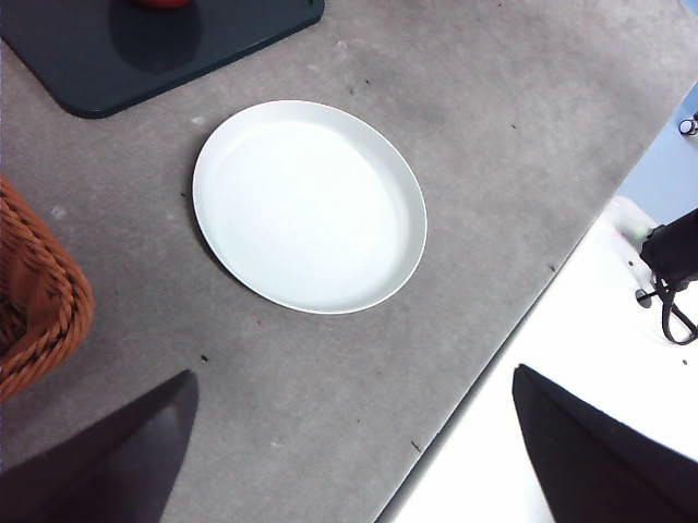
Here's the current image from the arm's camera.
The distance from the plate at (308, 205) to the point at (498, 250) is 7 inches.
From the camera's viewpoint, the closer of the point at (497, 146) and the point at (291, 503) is the point at (291, 503).
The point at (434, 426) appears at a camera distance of 14 inches.
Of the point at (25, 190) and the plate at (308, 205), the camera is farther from the plate at (308, 205).
